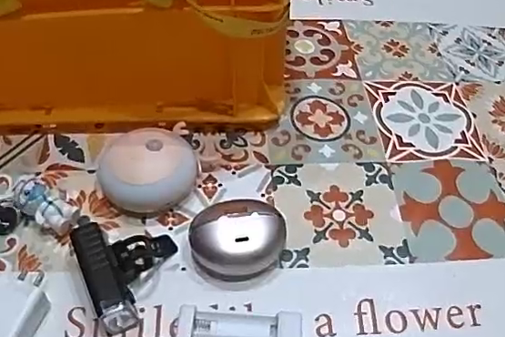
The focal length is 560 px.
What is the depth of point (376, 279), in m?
0.360
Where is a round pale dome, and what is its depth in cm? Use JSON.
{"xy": [148, 169], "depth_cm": 39.3}
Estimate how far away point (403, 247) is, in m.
0.373
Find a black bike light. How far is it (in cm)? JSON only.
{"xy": [106, 274], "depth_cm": 34.5}
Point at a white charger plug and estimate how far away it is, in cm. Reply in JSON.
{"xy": [10, 318], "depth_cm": 33.7}
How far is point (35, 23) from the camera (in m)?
0.381
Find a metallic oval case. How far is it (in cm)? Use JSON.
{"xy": [237, 240], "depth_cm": 35.5}
